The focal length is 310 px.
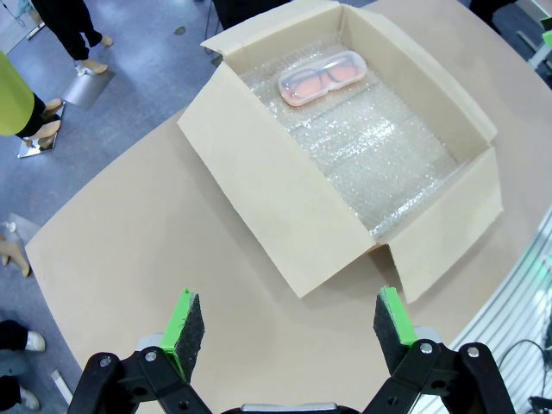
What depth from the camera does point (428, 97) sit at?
1.499ft

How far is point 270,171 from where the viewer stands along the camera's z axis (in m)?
0.409

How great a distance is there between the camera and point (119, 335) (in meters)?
0.421

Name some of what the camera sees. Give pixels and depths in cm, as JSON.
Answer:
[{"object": "pink case", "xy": [321, 78], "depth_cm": 50.3}]

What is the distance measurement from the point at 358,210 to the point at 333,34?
34.4cm

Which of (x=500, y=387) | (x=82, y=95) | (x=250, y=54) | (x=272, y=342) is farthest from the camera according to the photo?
(x=82, y=95)

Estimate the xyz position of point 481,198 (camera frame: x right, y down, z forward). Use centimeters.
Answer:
(30.8, -2.0, 39.8)

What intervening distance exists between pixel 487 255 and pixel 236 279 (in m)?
0.419

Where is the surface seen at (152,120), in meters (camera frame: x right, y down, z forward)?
(-0.650, -0.482, 1.511)

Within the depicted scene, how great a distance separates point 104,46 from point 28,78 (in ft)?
2.366

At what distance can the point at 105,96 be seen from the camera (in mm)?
1577

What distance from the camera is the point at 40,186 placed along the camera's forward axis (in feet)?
4.714

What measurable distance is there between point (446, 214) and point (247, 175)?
27.7cm

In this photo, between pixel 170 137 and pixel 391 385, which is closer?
pixel 391 385

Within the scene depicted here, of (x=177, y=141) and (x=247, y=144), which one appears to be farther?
(x=177, y=141)

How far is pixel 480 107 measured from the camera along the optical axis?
52.3 centimetres

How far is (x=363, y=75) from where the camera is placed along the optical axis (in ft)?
1.672

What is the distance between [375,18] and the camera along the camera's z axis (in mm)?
490
